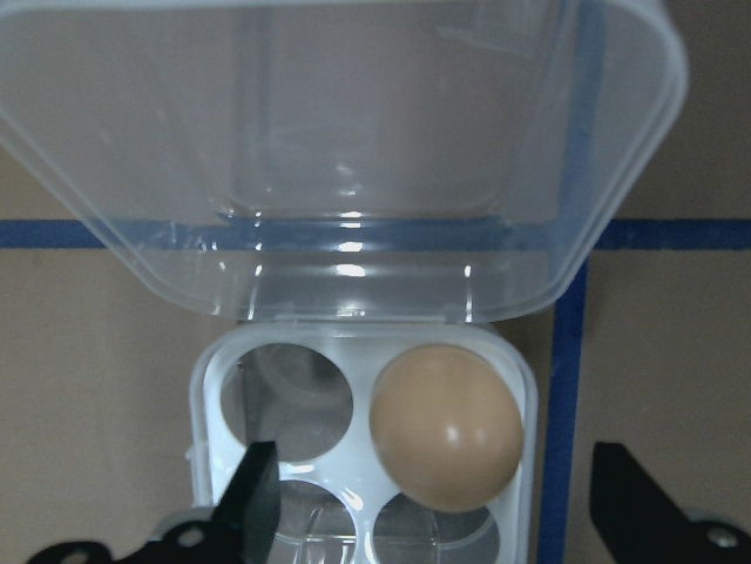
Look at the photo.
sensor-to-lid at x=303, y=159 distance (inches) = 7.1
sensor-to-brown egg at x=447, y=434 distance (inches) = 5.3
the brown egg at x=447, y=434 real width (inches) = 1.5
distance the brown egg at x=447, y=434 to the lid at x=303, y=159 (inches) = 3.9
